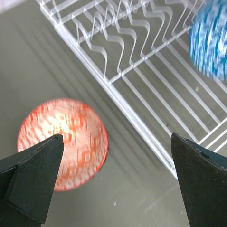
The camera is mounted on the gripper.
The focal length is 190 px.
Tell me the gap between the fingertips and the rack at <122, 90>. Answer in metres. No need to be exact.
Around 0.24 metres.
